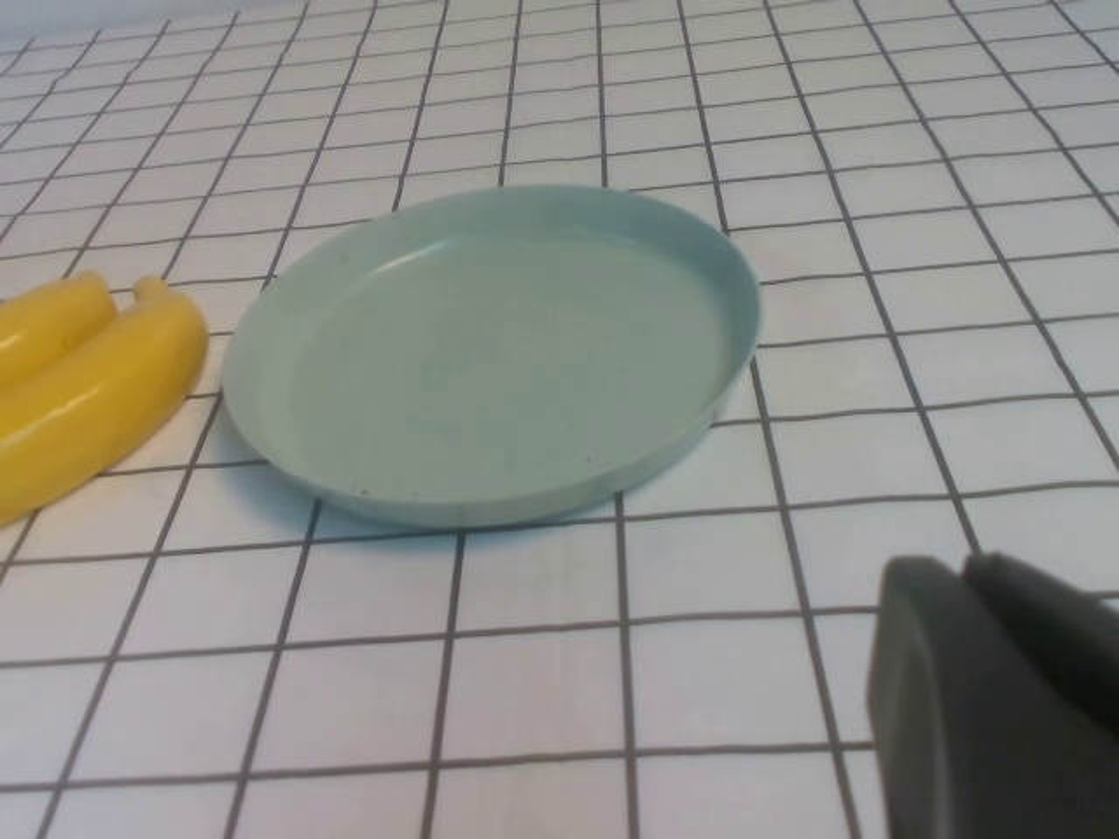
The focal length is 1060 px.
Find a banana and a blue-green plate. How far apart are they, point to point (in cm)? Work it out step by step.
Banana: pixel (76, 418), depth ≈ 35.4 cm
Blue-green plate: pixel (495, 357), depth ≈ 38.6 cm
Gap across the image ≈ 13.9 cm
Depth gap = 38.6 − 35.4 = 3.2 cm
Total distance = √(gap across the image² + depth gap²) = √(13.9² + 3.2²) = 14.3 cm
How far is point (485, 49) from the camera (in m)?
0.623
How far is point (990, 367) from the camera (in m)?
0.351
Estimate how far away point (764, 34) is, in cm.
58.7
